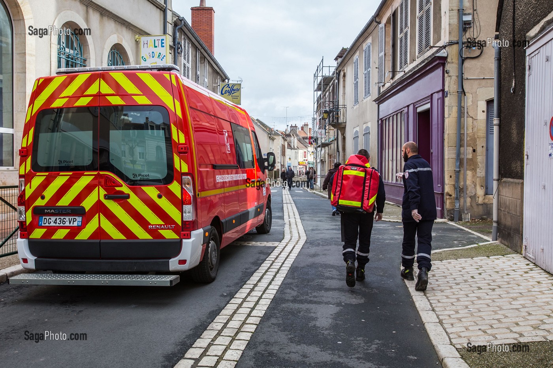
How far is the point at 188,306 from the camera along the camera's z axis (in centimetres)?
543

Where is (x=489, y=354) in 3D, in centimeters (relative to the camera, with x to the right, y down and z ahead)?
(165, 132, 389)

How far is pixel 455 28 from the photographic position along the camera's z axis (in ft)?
44.9

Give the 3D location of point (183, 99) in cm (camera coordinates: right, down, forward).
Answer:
(-106, -96, 572)

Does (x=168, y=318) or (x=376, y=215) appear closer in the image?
(x=168, y=318)

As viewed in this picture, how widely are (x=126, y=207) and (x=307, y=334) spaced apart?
2481mm

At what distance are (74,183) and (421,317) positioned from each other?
4.01m

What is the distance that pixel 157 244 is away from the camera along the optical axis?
556cm

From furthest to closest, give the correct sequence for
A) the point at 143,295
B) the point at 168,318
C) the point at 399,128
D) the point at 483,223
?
the point at 399,128
the point at 483,223
the point at 143,295
the point at 168,318

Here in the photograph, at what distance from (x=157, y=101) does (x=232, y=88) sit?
888 inches

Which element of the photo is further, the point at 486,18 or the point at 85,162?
the point at 486,18

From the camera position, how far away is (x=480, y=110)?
537 inches

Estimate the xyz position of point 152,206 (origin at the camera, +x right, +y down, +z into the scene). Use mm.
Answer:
(-1380, 246, 5586)

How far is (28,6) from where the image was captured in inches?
422

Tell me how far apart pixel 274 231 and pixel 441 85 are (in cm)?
636

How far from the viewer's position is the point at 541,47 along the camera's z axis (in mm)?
6914

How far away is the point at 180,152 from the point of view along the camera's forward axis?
560cm

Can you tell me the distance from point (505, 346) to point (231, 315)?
2.51 meters

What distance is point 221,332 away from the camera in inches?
178

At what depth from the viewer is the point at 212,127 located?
6828 mm

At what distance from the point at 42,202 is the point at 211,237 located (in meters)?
2.03

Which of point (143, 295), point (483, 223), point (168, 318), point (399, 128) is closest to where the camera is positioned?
point (168, 318)

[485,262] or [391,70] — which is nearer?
[485,262]
